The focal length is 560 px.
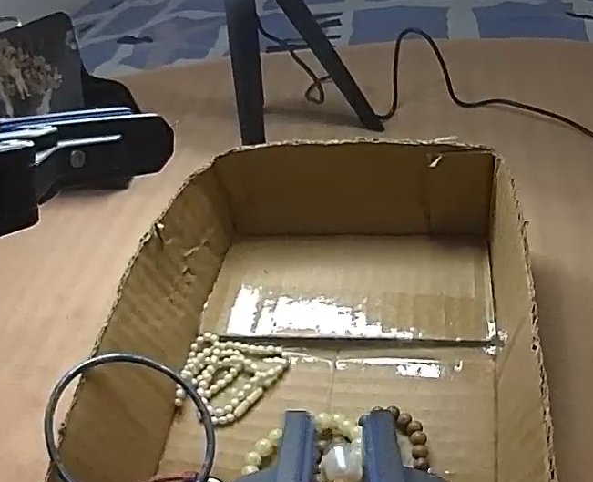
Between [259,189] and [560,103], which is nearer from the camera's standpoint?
[259,189]

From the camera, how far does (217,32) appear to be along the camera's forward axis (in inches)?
26.85

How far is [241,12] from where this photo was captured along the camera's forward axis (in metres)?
0.345

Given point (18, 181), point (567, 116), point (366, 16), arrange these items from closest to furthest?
point (18, 181), point (567, 116), point (366, 16)

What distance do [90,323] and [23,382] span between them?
0.057 m

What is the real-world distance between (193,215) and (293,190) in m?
0.058

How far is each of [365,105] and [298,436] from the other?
348 millimetres

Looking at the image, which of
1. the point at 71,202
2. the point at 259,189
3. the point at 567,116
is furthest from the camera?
the point at 71,202

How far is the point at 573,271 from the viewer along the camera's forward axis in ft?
0.931

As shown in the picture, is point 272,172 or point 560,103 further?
point 560,103

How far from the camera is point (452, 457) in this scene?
0.719ft

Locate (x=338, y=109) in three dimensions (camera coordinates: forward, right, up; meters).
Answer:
(0.456, 0.034, 0.109)

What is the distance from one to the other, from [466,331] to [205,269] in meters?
0.146

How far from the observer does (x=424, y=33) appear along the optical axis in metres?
0.559

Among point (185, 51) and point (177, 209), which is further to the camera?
point (185, 51)

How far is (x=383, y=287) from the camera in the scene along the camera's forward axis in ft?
0.964

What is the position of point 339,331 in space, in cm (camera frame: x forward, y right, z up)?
(28.0, 2.1, -4.5)

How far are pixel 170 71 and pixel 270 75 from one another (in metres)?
0.128

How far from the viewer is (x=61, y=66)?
0.383m

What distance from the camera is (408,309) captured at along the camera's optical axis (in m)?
0.280

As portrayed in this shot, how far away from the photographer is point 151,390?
25.2cm

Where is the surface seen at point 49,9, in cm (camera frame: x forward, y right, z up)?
(94.5, -47.9, 45.0)

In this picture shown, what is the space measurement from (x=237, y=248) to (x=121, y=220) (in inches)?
4.51
